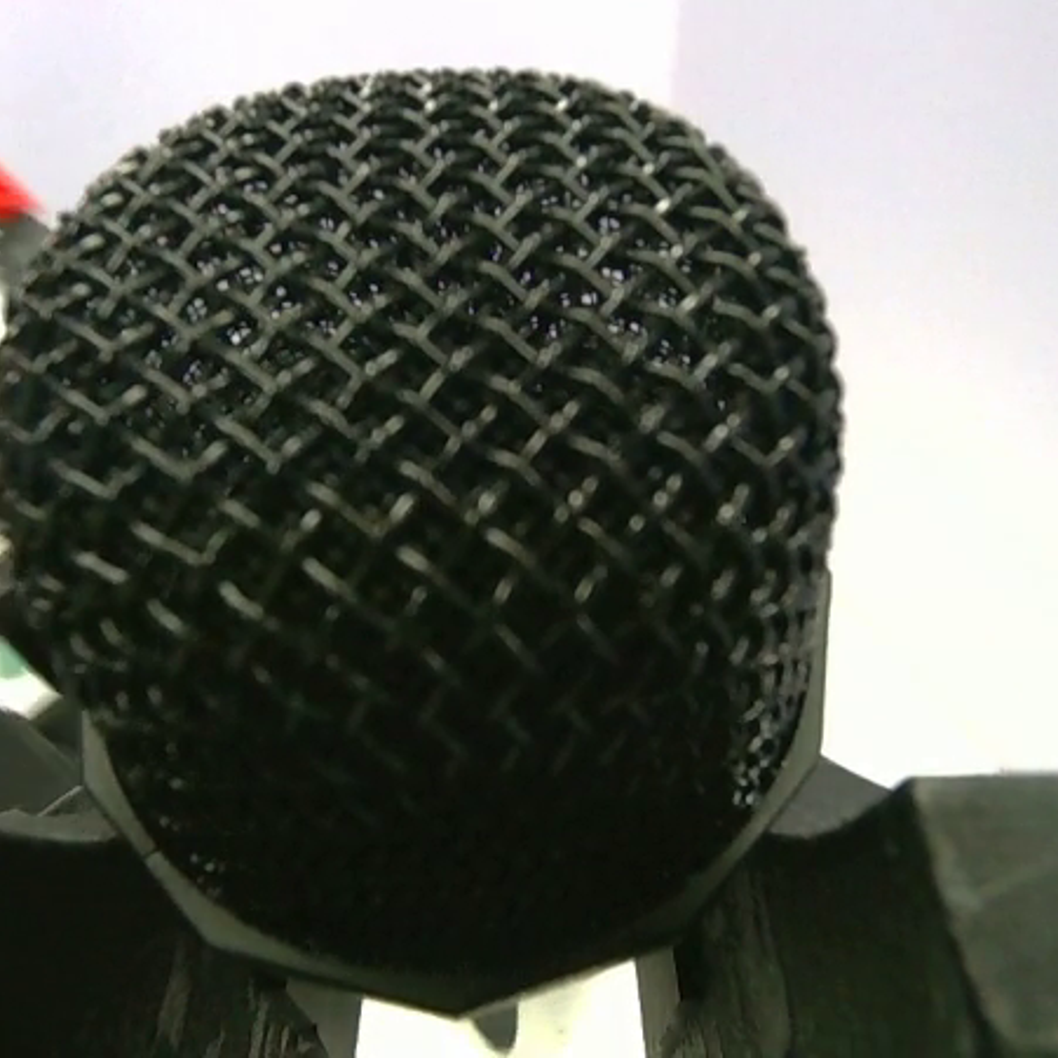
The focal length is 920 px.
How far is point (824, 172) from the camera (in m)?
0.71
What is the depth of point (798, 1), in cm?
67.8
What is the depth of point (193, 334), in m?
0.07
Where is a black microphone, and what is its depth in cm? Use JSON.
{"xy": [418, 435], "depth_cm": 6.0}
